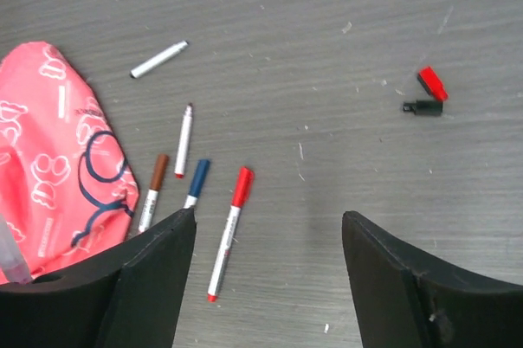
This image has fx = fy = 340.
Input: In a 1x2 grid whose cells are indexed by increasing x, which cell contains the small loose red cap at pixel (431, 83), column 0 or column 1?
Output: column 1
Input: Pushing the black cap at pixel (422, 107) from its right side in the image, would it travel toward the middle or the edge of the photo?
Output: the middle
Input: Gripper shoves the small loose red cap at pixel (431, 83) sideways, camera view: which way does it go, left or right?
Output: right
